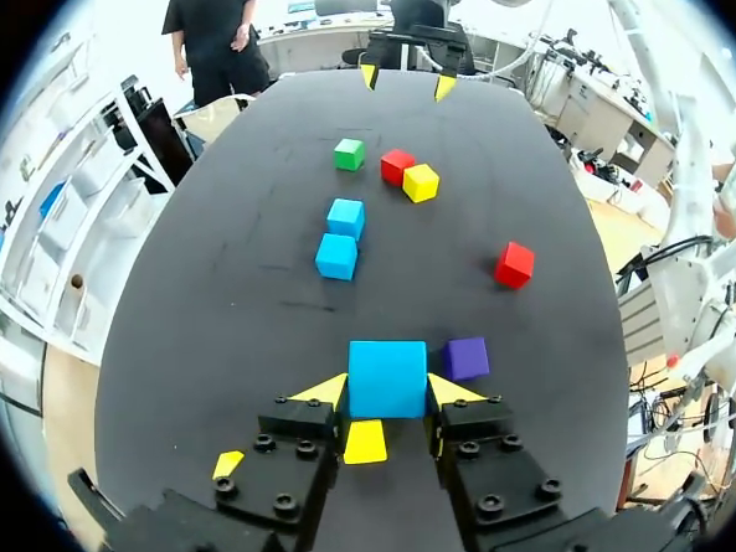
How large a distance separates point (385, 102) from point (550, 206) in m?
0.362

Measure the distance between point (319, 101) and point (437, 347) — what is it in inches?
20.44

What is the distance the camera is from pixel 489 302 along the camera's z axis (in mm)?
232

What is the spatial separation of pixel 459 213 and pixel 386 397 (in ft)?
0.813

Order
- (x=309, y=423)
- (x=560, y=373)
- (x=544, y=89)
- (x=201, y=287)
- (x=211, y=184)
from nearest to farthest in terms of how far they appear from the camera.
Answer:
(x=309, y=423) < (x=560, y=373) < (x=201, y=287) < (x=211, y=184) < (x=544, y=89)

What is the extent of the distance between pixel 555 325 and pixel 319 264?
9.57 inches

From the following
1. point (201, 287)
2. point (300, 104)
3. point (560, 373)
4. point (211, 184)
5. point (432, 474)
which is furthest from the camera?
point (300, 104)

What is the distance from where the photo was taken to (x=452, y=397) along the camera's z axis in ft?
0.264

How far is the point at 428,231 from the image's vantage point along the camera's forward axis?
27.5 centimetres

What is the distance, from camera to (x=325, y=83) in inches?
20.09

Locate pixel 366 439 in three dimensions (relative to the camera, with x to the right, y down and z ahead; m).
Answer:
(-0.003, 0.114, 0.157)

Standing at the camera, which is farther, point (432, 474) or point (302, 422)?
point (432, 474)

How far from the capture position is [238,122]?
444mm

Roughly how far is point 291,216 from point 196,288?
14.1cm

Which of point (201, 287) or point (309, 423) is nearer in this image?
point (309, 423)

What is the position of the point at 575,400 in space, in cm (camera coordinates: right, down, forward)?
(20.1, 12.3, 17.5)

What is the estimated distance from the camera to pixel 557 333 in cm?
21.0

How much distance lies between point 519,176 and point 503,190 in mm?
55

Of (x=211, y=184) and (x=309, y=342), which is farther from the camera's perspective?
(x=211, y=184)

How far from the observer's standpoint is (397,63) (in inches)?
59.27

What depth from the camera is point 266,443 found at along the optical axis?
0.190ft

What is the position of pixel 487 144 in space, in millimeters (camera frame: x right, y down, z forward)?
(192, -218, 359)

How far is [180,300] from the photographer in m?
0.247
